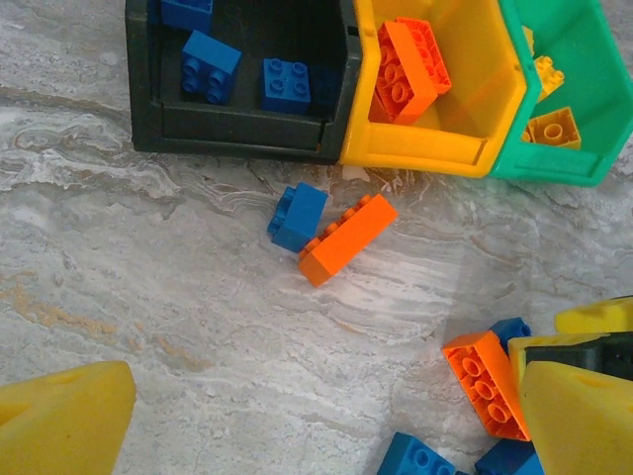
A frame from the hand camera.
Query: can you tell me if the blue brick at (210,61) is down or up from the square blue lego at (293,225) in the picture?
Result: Up.
Query: Horizontally in the photo, is the path from the orange brick at (328,252) to the blue brick at (210,61) to the right or to the left?
Result: Left.
Query: Looking at this image, would you say the square blue lego at (293,225) sits to the right of the gripper? Answer yes or no.
Result: No.
